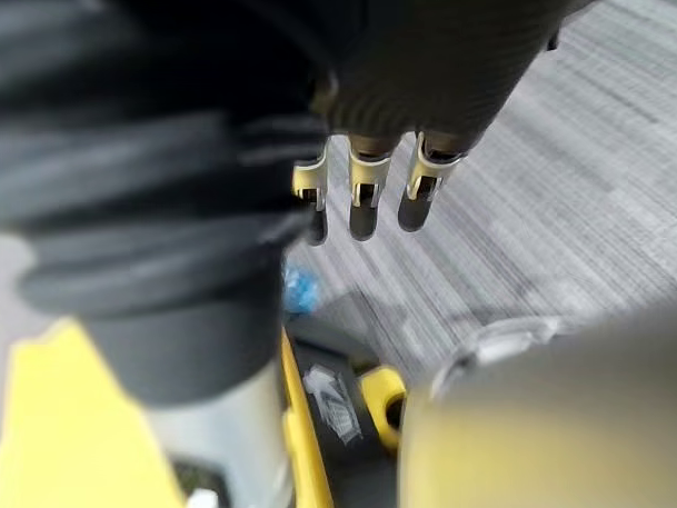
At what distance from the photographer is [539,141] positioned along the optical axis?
2.093 feet

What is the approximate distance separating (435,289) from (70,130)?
62.3cm

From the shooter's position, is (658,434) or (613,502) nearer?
(658,434)

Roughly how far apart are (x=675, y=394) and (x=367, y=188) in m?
0.115

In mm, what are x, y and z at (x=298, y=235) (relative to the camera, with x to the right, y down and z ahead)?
(-8, -3, 63)

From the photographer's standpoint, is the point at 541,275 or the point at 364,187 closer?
the point at 364,187

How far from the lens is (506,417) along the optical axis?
0.309 feet

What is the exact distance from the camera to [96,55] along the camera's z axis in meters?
0.037

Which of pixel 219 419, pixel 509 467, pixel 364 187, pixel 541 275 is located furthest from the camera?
pixel 541 275

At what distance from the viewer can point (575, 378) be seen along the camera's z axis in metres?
0.087

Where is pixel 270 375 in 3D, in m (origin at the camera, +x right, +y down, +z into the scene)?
(-0.014, 0.025, 0.069)

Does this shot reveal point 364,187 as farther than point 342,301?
No

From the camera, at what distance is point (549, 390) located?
89mm

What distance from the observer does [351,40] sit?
55 mm

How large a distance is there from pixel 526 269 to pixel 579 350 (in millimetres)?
529

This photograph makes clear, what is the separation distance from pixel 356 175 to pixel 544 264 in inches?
20.89

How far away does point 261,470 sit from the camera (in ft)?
0.268

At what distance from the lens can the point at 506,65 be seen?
0.222 ft

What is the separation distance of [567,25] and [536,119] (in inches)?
9.03

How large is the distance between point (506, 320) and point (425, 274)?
0.529 feet

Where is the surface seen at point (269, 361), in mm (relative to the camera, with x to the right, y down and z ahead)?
(-14, 22, 67)

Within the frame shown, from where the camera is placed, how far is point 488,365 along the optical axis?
0.409 feet

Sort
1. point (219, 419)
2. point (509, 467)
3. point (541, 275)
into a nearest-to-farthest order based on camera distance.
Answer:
point (219, 419) < point (509, 467) < point (541, 275)
